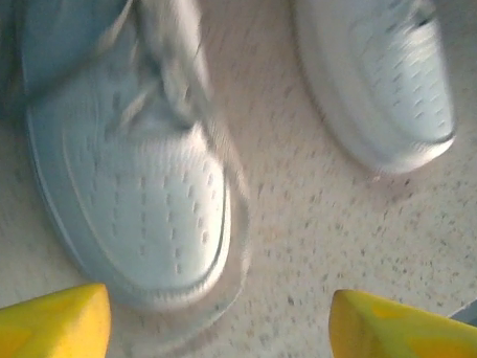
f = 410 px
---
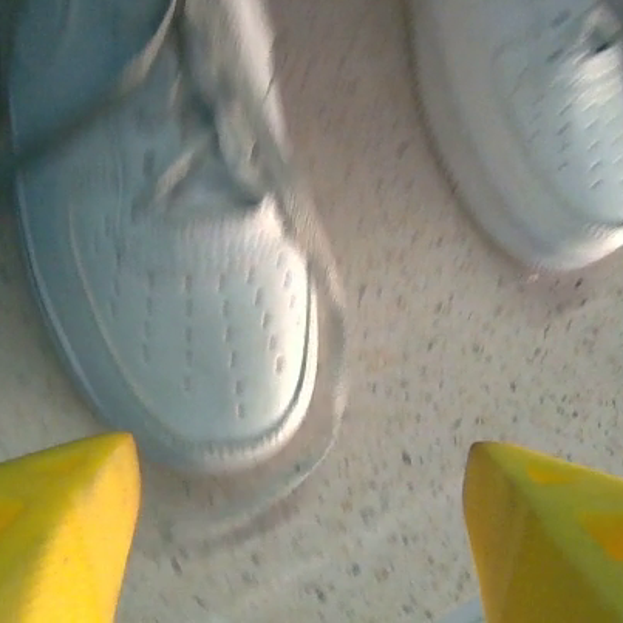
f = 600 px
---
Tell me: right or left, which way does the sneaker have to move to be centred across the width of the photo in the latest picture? Left
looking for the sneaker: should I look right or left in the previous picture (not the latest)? Right
